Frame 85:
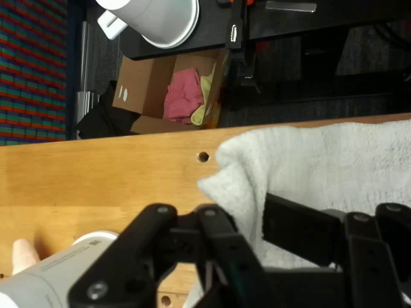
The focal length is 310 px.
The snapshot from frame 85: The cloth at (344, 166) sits 19 cm from the camera.
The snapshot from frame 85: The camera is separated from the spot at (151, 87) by 112 cm.
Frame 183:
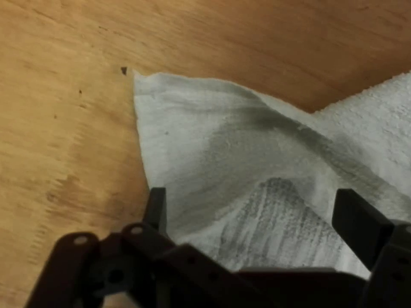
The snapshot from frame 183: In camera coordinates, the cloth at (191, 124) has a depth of 18 cm.
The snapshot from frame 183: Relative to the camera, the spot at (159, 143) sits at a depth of 18 cm.
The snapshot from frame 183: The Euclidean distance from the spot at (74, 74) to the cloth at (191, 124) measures 7 cm.
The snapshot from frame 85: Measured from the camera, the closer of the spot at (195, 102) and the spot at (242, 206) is the spot at (242, 206).
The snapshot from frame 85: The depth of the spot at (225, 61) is 108 cm.
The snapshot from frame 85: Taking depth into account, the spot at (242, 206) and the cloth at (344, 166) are 9 cm apart.
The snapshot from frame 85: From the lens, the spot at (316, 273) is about 9 cm away.
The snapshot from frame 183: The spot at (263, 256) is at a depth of 18 cm.
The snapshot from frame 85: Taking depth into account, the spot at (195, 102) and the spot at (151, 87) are 17 cm apart.
